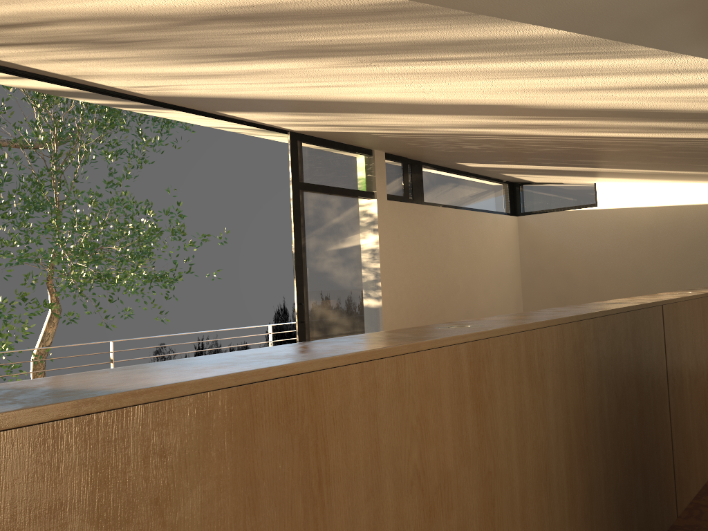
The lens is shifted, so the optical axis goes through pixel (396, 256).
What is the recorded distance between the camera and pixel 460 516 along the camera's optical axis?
140 cm

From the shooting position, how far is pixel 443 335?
4.79ft

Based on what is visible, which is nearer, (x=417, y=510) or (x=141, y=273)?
(x=417, y=510)

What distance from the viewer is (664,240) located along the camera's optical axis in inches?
283

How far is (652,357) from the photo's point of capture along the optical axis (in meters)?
2.61

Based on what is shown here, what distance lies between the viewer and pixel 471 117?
4031mm

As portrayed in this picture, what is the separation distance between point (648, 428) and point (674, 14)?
159 centimetres

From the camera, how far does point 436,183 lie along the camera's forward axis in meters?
7.08

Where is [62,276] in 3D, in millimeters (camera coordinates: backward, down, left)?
(-7728, 251, 4227)

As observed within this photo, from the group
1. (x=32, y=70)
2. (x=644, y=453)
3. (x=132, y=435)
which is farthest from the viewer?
(x=32, y=70)

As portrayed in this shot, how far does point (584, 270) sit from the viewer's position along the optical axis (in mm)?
7794

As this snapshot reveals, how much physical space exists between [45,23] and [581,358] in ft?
8.48

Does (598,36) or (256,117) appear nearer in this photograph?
(598,36)

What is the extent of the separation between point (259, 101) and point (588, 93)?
2.09 m

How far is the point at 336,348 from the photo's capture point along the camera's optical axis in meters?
1.27

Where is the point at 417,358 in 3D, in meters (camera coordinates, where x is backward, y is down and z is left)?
(-1.32, 0.22, -0.04)

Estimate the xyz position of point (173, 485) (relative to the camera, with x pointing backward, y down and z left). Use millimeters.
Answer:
(-859, 322, 315)

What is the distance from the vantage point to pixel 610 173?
6.65 metres

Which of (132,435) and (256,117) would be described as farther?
(256,117)

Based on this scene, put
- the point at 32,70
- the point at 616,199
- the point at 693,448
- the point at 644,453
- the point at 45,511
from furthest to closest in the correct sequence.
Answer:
the point at 616,199 → the point at 32,70 → the point at 693,448 → the point at 644,453 → the point at 45,511

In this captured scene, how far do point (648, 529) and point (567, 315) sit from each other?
3.51ft

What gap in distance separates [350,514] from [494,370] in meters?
0.59

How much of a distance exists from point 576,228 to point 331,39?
593cm
